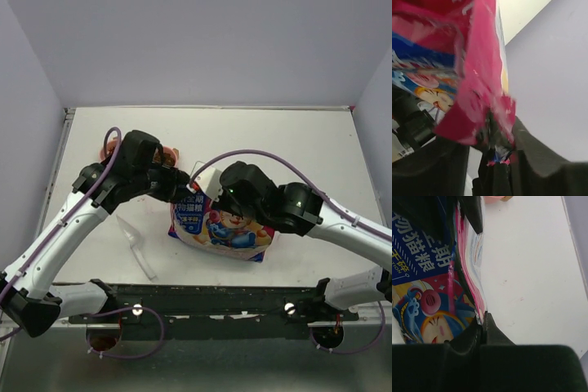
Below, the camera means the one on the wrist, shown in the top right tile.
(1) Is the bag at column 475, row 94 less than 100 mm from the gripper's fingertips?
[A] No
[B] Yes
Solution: [B]
